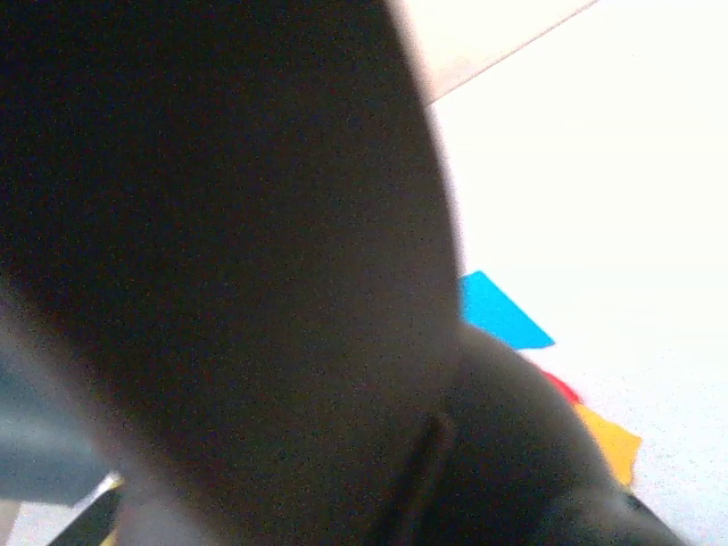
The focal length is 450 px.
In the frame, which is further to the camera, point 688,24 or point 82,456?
point 82,456

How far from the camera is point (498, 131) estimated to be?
38.2cm

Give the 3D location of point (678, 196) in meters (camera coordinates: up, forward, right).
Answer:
(0.046, 0.263, 0.189)

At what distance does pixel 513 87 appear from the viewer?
39.6 centimetres

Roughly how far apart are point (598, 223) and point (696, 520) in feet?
0.552

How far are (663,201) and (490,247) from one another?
0.363ft

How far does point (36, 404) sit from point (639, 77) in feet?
1.907

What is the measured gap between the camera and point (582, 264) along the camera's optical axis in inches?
11.06

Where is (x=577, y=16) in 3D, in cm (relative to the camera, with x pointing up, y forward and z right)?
(22.6, 39.0, 19.0)

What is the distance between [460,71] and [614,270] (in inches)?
11.04

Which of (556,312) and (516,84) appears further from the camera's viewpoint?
(516,84)

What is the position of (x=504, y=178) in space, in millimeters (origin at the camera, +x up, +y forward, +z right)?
(75, 354, 113)

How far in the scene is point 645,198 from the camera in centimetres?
27.6

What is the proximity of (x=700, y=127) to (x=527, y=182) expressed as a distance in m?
0.108

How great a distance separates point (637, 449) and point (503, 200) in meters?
0.192

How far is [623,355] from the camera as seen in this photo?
0.242 metres

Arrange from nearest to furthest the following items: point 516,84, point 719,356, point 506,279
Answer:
point 719,356
point 506,279
point 516,84

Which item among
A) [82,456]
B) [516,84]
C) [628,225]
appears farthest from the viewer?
[82,456]

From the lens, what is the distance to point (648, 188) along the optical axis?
27.7 cm

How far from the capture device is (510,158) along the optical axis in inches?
14.18

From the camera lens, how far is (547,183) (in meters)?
0.326

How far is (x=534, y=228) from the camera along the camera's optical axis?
0.316m

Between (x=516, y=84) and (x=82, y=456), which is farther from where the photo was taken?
(x=82, y=456)
